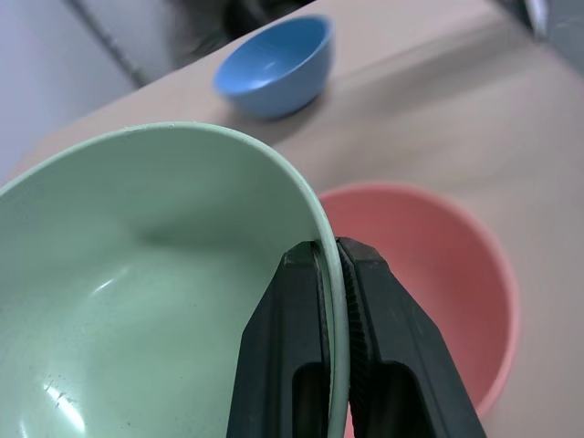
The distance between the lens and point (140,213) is 0.136 m.
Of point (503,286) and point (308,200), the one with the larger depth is point (503,286).
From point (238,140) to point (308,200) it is 0.029 m.
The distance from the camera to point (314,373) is 0.059 m.
